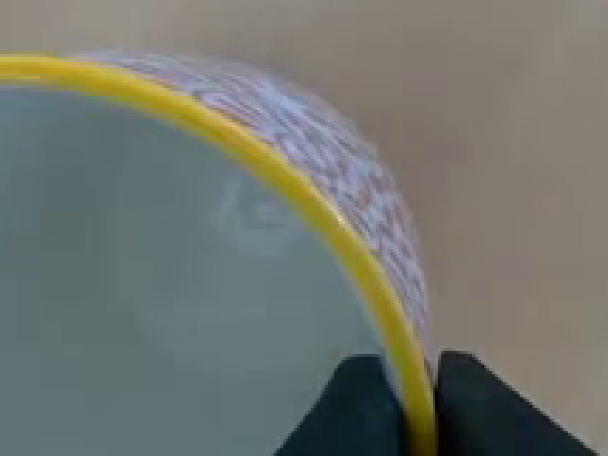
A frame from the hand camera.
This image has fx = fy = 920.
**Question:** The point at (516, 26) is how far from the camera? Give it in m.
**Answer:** 0.198 metres.

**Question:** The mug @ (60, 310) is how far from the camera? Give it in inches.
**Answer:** 5.8 inches.

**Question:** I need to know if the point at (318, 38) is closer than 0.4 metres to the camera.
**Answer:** Yes.

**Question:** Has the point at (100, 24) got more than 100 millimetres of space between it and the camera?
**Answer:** Yes.

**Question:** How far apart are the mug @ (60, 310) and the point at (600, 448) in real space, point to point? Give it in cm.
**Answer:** 13.6 centimetres.

